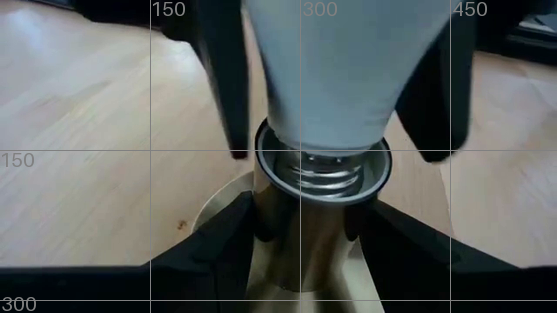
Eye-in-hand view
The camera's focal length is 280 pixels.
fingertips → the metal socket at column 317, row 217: 30 millimetres
